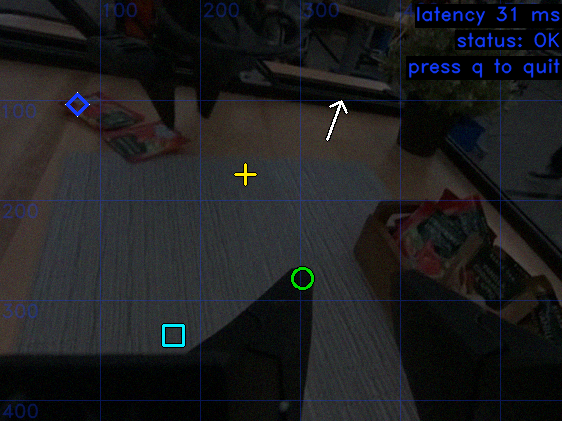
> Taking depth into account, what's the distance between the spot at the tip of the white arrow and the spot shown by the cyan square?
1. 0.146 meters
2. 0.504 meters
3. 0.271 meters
2.
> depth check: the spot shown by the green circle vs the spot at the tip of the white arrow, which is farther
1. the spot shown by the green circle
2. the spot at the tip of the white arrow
2.
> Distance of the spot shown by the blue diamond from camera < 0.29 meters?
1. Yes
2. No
2.
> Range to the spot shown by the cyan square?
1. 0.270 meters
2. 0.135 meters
1.
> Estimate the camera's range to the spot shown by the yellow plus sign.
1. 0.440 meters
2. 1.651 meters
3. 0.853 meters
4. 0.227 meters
1.
